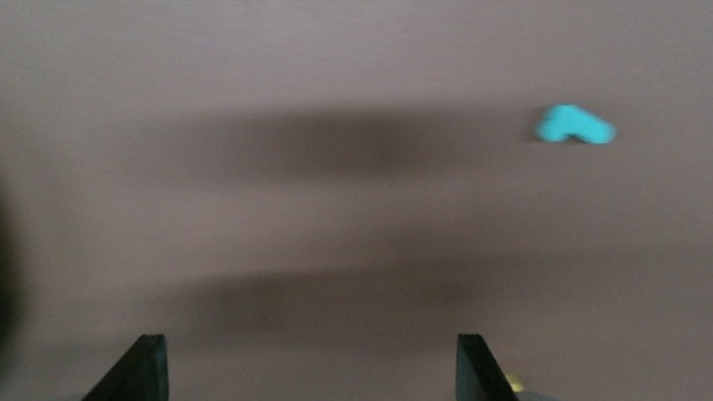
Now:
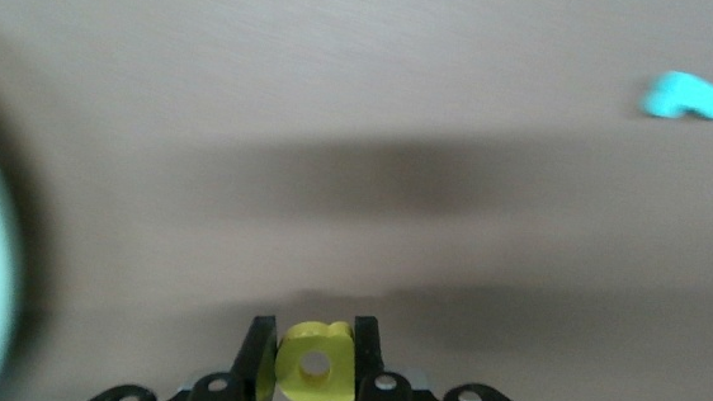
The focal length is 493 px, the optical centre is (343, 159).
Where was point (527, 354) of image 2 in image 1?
[445, 337]
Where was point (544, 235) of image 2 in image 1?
[458, 239]
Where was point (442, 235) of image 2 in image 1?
[372, 242]
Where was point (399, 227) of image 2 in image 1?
[335, 236]
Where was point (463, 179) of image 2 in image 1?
[389, 194]
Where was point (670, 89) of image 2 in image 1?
[558, 118]
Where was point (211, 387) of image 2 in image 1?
on the gripper
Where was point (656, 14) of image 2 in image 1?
[547, 55]
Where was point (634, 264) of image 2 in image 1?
[531, 261]
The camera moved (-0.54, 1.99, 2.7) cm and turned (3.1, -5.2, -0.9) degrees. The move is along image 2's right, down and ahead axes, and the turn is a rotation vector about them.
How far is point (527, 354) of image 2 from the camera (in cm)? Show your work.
Match in image 1: (445, 337)
Lens distortion: small
Without the rotation = (445, 337) rotated by (-3.1, 5.2, 0.9) degrees = (492, 374)
Disparity in x = 492 - 527 = -35 px
Pixels from centre = 492 - 343 = 149 px
Depth = (focal length * move right - pixels from centre * move ahead) / disparity = (493 * (-0.54) - 149 * 2.7) / (-35) = (-266.22 - 402.3) / (-35) = -668.52 / (-35) = 19.1 cm
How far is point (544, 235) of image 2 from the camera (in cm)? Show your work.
Match in image 1: (458, 239)
Lens distortion: small
Without the rotation = (458, 239) rotated by (-3.1, 5.2, 0.9) degrees = (506, 271)
Disparity in x = 506 - 544 = -38 px
Pixels from centre = 506 - 343 = 163 px
Depth = (focal length * move right - pixels from centre * move ahead) / disparity = (493 * (-0.54) - 163 * 2.7) / (-38) = (-266.22 - 440.1) / (-38) = -706.32 / (-38) = 18.6 cm
